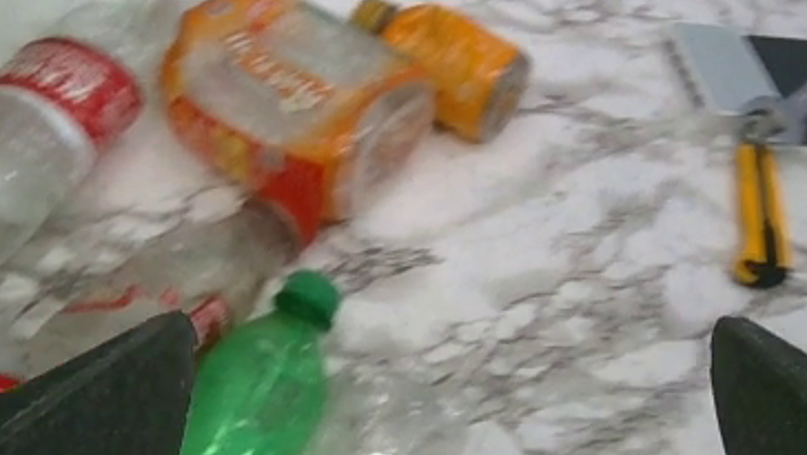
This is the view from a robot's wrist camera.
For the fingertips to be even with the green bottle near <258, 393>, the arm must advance 0.099m.
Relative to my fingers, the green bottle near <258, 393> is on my left.
